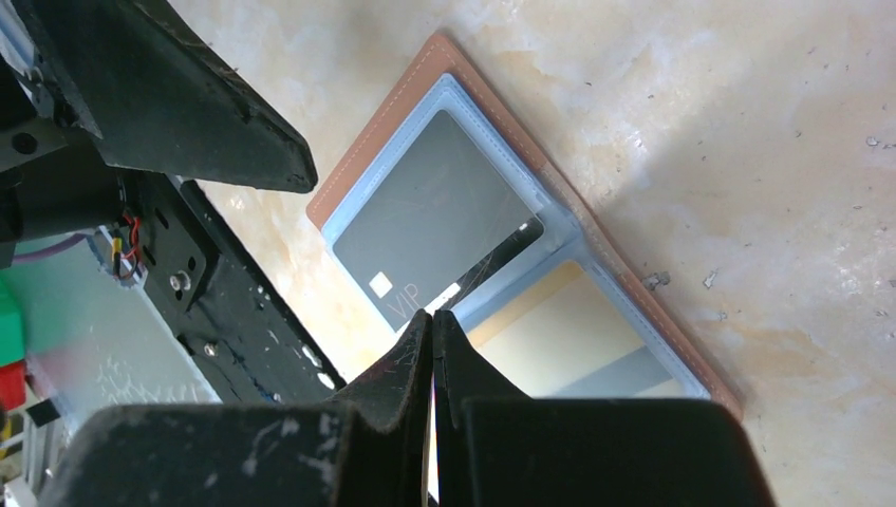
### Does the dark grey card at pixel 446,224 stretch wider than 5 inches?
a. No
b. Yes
a. No

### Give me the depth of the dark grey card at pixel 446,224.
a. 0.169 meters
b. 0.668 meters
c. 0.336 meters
a. 0.169 meters

